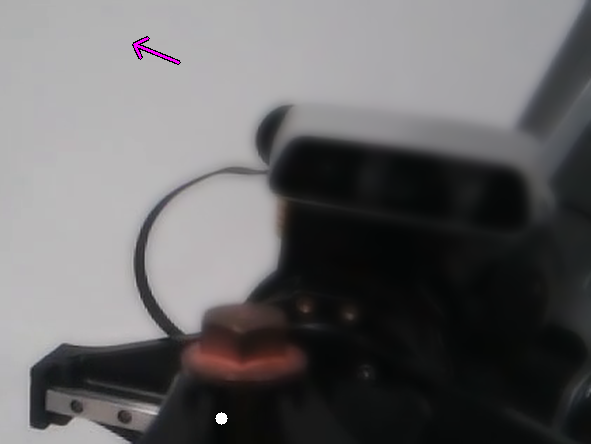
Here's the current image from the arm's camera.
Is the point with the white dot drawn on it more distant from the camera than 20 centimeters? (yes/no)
no

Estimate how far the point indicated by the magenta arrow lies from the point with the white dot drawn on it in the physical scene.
My estimate is 65.1 centimeters.

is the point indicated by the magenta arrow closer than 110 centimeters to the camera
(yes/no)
yes

